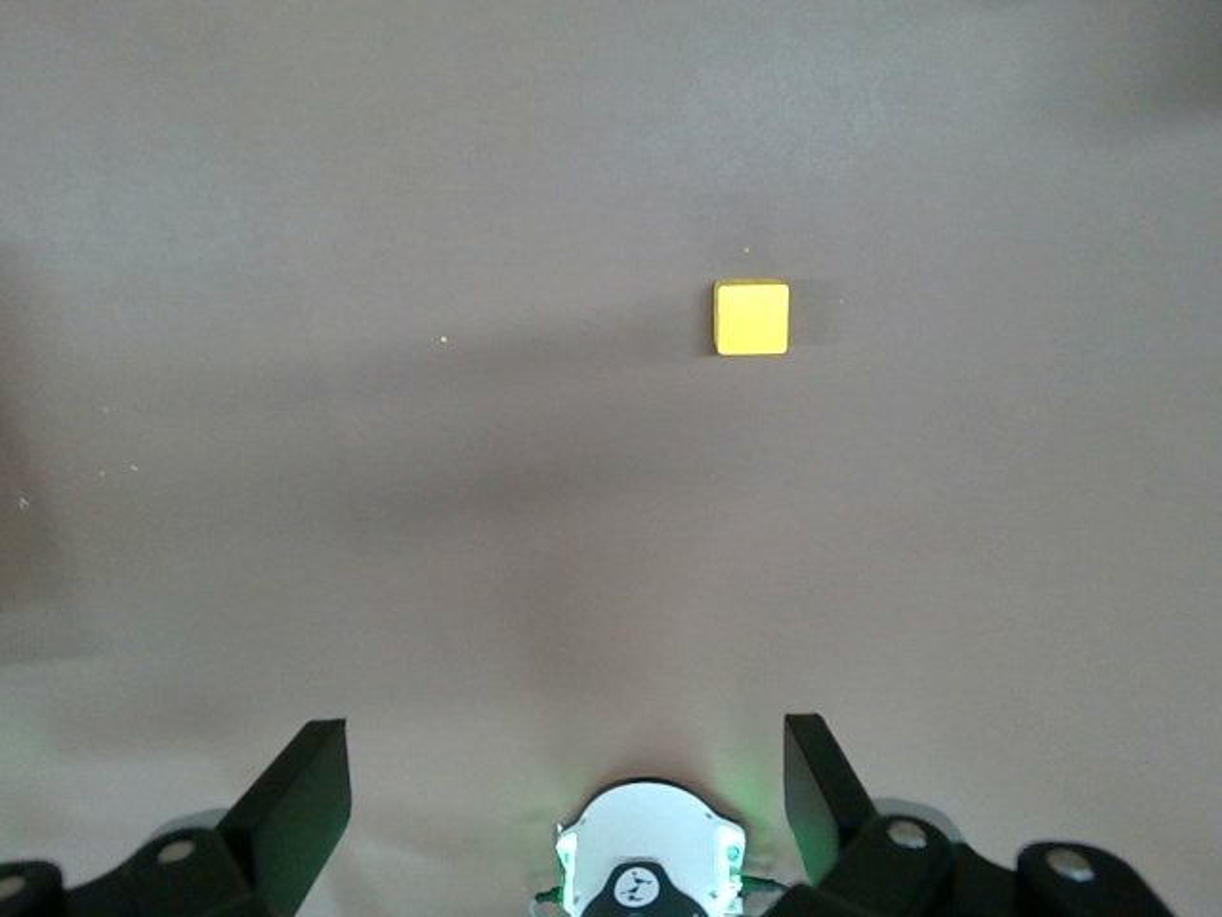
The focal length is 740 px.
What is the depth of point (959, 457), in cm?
58.9
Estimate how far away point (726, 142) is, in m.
0.527
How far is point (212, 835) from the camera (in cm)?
11.0
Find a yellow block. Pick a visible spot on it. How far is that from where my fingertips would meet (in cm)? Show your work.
Where the fingertips would meet: pixel (567, 730), depth ≈ 16.4 cm
Yellow block: pixel (749, 306), depth ≈ 51.8 cm
Forward = object depth − fingertip depth = 51.8 − 16.4 = 35.4 cm
Right of the fingertips ≈ 10.4 cm
Down from the fingertips ≈ -16.8 cm
Distance = √(forward² + right² + down²) = √(35.4² + 10.4² + (-16.8)²) = 40.5 cm
